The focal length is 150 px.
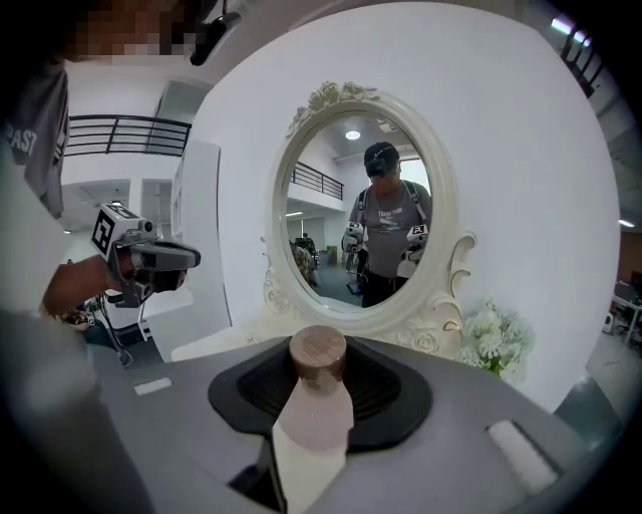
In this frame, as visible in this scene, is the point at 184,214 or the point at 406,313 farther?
the point at 184,214

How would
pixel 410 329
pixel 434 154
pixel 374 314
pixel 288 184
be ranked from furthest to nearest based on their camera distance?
pixel 288 184 → pixel 374 314 → pixel 410 329 → pixel 434 154

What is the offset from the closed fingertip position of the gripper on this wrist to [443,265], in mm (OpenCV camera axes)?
(241, -41, 136)

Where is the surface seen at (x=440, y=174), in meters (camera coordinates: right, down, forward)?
(0.225, -0.160, 0.218)

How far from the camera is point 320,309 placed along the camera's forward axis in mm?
453

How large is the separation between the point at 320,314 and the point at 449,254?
14.64 inches

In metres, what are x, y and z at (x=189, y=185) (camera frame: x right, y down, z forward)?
(-0.902, -0.506, 0.779)

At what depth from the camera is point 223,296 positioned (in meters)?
1.06

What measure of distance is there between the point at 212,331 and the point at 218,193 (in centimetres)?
108.1

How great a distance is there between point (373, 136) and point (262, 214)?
0.47m

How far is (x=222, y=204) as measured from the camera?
0.91 meters

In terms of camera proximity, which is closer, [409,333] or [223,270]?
[409,333]

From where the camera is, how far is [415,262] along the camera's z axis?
0.28 metres

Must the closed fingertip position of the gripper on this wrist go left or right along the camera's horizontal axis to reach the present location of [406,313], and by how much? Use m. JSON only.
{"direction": "right", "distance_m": 0.195}

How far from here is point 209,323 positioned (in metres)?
0.97

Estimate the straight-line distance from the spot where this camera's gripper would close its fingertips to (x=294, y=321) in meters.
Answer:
0.47

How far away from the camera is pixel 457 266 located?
0.23 metres

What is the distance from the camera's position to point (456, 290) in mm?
232

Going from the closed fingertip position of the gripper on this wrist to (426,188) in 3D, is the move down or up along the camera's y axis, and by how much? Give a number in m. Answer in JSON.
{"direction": "up", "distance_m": 0.192}

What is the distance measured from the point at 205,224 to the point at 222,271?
0.38m

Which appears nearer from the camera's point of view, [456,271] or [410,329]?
[456,271]

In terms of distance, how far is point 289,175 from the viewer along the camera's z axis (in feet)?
1.53

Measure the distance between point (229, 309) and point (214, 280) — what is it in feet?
0.90

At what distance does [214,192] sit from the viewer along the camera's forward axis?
3.060ft

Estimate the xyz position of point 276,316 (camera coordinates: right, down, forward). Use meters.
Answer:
(-0.184, 0.238, 0.589)

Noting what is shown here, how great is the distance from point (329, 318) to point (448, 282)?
1.054ft

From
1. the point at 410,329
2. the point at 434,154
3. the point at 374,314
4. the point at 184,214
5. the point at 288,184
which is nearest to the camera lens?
the point at 434,154
